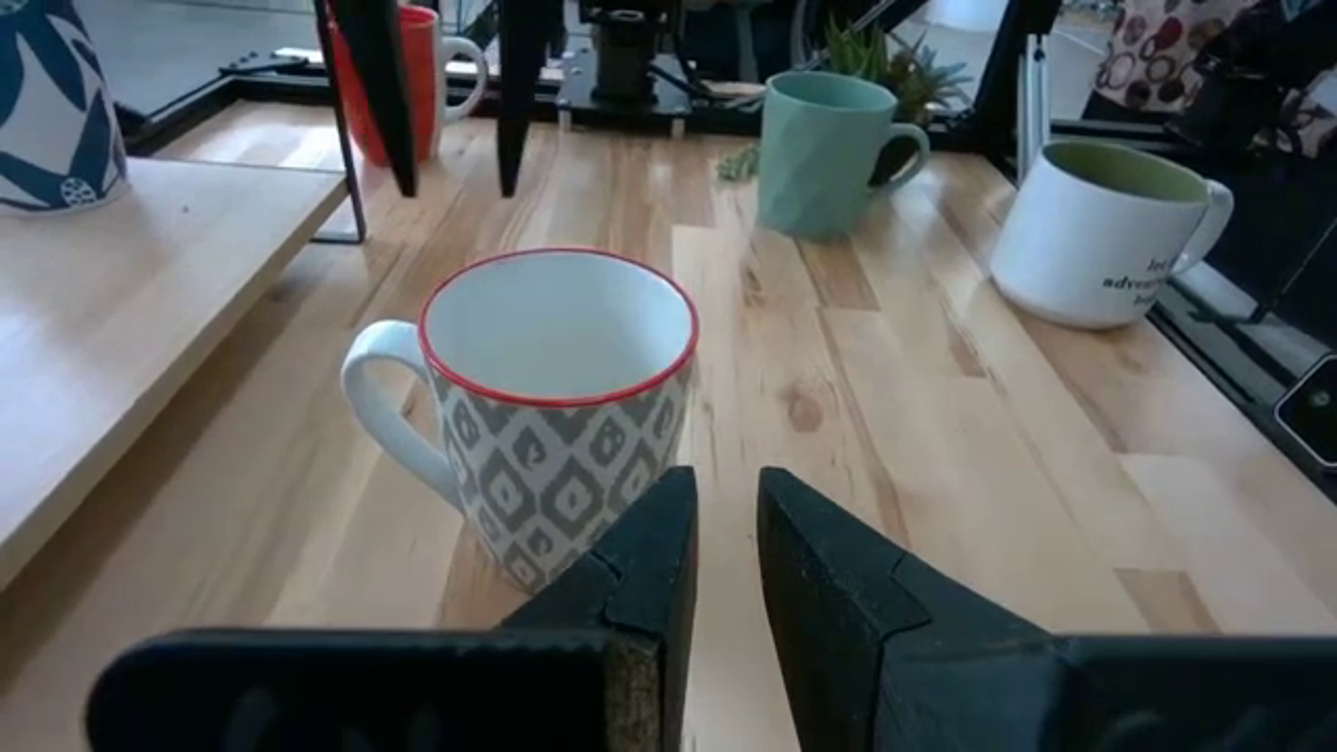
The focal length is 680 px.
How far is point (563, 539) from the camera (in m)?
0.214
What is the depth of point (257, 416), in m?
0.308
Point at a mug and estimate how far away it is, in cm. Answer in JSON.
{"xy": [556, 408], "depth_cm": 17.5}
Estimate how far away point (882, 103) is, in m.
0.469
